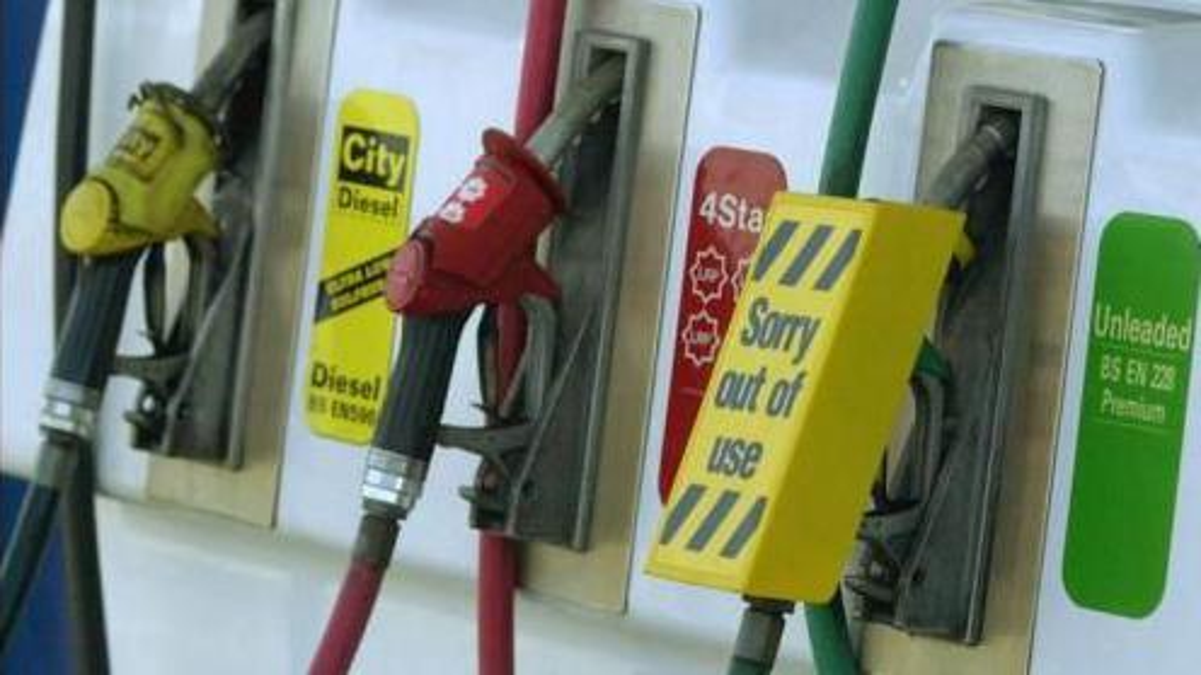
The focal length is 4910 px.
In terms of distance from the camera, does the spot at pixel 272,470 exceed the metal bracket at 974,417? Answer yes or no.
Yes
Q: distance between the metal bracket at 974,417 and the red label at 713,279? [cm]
Best guess: 26.4 centimetres.
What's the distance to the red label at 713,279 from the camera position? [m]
I'd say 3.257 metres.
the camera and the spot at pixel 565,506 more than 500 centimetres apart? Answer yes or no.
No
